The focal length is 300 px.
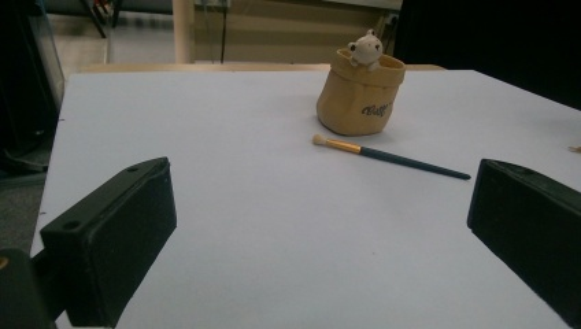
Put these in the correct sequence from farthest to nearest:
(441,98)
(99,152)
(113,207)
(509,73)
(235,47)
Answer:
1. (235,47)
2. (509,73)
3. (441,98)
4. (99,152)
5. (113,207)

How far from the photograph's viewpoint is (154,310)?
143 mm

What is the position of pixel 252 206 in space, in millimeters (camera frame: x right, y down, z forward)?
(-27, 30, 214)

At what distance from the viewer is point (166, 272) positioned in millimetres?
161

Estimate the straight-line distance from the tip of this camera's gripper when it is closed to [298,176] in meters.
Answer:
0.14

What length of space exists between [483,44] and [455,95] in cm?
82.0

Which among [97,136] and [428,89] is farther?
[428,89]

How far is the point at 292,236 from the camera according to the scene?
0.644ft

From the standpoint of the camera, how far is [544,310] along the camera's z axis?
17.7cm

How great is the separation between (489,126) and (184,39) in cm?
166.6

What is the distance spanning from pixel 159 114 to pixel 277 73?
0.725ft

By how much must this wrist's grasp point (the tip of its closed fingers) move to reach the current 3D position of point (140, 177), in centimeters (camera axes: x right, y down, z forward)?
(-4.9, 0.1, -3.5)

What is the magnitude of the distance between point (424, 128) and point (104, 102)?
373mm

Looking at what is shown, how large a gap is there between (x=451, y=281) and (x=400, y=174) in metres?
0.11

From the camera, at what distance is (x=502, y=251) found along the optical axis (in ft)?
0.27

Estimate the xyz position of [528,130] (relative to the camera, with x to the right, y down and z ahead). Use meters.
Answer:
(0.345, -0.049, 0.428)

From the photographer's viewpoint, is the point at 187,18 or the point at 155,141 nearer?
the point at 155,141

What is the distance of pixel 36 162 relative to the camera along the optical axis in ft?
3.88

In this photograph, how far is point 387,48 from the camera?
1.94 metres

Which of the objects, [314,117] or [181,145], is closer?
[181,145]

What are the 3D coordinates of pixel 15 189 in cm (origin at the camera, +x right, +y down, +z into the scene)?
(-102.2, 9.4, 109.9)

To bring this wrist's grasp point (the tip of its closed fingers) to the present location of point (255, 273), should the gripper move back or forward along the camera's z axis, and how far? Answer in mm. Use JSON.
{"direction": "forward", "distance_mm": 57}

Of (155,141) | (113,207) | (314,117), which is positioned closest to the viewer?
(113,207)

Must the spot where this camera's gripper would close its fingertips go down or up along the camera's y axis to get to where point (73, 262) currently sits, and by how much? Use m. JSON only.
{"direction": "down", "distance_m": 0.017}

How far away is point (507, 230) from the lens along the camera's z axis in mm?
80

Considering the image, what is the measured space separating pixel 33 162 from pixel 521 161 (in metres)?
1.54

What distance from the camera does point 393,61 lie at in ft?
1.09
